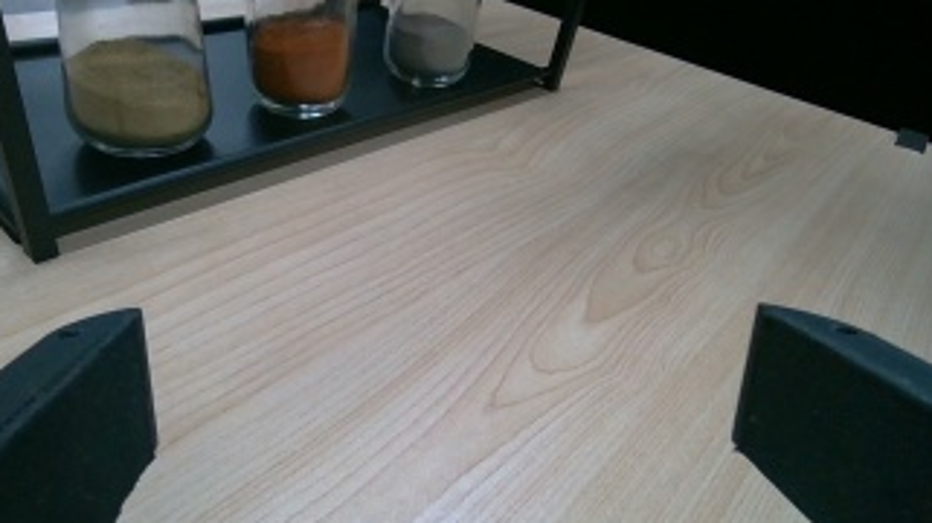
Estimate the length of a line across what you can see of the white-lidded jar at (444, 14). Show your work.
Actual span ≈ 5.5 cm
Endpoints: (391, 9), (475, 18)
Apparent span = √((475 - 391)² + (18 - 9)²) = 84 px
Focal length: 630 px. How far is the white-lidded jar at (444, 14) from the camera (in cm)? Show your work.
Depth = focal length · actual span / apparent span = 630 · 5.5 / 84 = 41.2 cm
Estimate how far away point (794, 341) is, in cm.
8.6
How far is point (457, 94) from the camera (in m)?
0.42
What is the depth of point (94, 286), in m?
0.24
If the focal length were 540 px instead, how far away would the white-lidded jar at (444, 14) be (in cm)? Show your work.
Depth = focal length · actual span / apparent span = 540 · 5.5 / 84 = 35.4 cm
